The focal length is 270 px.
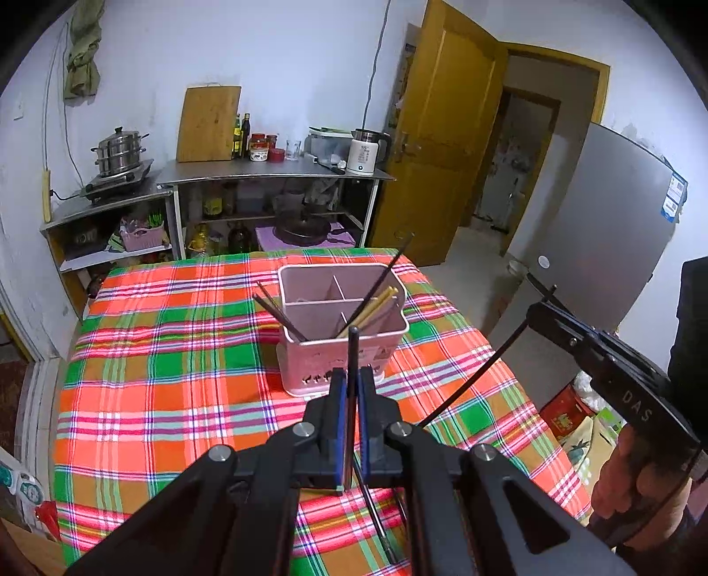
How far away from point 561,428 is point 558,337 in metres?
1.387

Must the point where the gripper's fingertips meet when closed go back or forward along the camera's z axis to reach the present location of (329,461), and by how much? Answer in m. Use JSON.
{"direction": "back", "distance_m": 0.065}

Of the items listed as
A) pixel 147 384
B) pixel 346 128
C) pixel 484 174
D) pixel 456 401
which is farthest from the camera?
pixel 484 174

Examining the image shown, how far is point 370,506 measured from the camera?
240 mm

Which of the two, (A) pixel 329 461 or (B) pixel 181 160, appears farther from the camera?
(B) pixel 181 160

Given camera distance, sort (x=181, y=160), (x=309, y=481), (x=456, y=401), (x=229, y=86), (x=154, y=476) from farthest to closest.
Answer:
1. (x=181, y=160)
2. (x=229, y=86)
3. (x=456, y=401)
4. (x=154, y=476)
5. (x=309, y=481)

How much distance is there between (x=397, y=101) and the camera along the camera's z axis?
129.1 cm

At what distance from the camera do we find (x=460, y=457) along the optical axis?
0.211 feet

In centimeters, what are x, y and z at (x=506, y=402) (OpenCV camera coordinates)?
(25.7, 15.9, 37.1)

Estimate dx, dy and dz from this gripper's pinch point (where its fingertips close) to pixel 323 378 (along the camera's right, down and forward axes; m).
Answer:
(-0.033, 0.059, 0.206)

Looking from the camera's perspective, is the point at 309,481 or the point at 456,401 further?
the point at 456,401

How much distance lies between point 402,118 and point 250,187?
3.018ft

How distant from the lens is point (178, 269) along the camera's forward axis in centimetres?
48.4

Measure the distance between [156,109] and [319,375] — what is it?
1575mm

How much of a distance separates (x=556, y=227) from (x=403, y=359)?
96.2 cm

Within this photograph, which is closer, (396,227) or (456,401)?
(456,401)

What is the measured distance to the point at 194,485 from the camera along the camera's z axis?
0.160 ft

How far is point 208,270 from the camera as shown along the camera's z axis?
506mm

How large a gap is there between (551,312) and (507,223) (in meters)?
4.131

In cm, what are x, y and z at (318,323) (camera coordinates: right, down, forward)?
(-3.7, 2.2, 32.1)

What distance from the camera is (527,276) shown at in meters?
1.015

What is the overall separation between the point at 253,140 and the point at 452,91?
120.2cm

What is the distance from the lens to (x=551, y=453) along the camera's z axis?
0.300 m

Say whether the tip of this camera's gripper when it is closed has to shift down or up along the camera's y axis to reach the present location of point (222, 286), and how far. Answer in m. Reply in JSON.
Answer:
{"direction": "up", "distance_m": 0.070}

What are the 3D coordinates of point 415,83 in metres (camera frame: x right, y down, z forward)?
(0.355, -1.191, 1.081)

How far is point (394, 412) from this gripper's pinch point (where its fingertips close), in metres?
0.047

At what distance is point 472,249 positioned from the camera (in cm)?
266.3
